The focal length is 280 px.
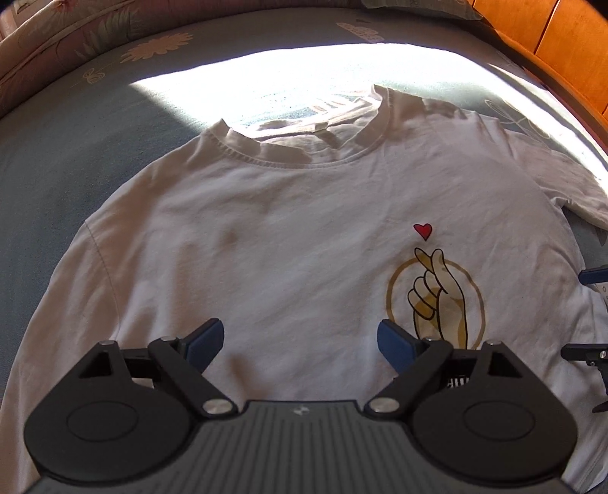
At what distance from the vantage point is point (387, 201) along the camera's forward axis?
0.215 meters

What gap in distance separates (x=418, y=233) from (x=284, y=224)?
10.2 cm

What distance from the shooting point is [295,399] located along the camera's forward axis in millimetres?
148

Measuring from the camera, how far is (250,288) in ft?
0.592

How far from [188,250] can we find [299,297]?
0.278 ft

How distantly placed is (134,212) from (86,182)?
0.093 m

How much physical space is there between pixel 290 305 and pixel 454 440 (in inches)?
5.42

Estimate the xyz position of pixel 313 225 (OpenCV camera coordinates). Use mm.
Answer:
(8, -23, 204)

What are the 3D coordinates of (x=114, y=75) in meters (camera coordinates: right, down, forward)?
(-0.317, -0.304, 0.325)

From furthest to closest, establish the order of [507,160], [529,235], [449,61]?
[449,61]
[507,160]
[529,235]

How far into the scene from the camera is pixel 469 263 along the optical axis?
0.192 meters

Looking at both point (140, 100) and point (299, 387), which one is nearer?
point (299, 387)

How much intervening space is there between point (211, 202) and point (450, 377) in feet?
0.636

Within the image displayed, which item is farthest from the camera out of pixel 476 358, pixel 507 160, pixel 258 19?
pixel 258 19

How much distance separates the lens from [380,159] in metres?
0.237

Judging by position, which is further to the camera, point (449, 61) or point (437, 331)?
point (449, 61)

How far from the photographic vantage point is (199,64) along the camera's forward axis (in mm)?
323

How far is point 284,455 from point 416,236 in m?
0.187

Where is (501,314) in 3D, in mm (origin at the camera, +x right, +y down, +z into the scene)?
(150, 44, 172)

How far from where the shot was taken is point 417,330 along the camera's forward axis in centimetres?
16.8

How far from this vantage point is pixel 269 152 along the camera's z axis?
22.9 cm

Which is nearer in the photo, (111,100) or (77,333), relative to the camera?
(77,333)

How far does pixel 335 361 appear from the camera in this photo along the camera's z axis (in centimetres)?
15.9
